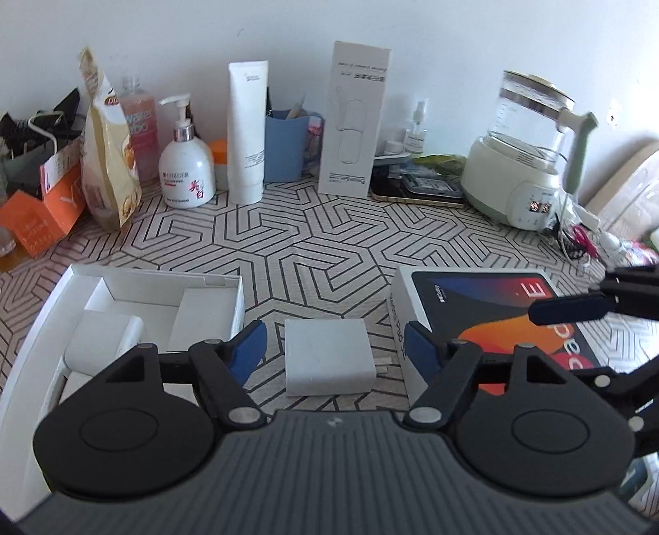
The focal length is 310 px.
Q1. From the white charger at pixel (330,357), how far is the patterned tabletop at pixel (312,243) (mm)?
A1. 168 millimeters.

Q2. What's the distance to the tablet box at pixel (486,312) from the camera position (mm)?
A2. 221 millimeters.

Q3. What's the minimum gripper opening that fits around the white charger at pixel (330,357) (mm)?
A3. 58 millimeters.

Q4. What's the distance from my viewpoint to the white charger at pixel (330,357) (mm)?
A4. 193 millimeters.

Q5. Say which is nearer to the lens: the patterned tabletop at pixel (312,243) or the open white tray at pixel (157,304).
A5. The open white tray.

